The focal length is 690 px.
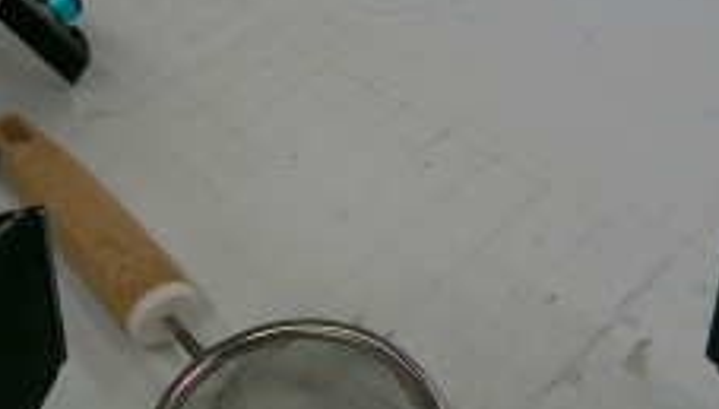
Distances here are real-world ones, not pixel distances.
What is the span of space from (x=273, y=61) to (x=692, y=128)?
14.5 cm

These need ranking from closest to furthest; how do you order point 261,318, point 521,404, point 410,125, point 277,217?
point 521,404
point 261,318
point 277,217
point 410,125

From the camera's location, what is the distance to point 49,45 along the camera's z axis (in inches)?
9.86

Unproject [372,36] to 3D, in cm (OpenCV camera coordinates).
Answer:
(0.5, -6.5, 26.8)

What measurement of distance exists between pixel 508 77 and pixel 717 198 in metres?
0.078

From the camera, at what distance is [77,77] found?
257mm

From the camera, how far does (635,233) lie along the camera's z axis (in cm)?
19.2

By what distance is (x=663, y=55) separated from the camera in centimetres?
24.4

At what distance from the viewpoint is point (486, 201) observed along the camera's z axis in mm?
204

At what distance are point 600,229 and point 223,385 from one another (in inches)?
4.30

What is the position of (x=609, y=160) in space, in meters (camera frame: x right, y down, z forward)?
(0.074, -0.013, 0.211)

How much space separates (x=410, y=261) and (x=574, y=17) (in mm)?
131

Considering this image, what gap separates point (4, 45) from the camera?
0.290m

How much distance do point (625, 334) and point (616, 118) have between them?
8.1 cm

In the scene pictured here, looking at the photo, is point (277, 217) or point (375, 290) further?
point (277, 217)

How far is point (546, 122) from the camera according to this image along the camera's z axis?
226 mm

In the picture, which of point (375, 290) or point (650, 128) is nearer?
point (375, 290)

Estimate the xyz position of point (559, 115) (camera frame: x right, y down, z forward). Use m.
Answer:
(0.064, -0.029, 0.227)

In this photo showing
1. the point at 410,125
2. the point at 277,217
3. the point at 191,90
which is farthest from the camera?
the point at 191,90

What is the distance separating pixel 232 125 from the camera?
0.783 feet

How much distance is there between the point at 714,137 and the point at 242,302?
0.148 meters

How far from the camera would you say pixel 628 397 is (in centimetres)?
15.9
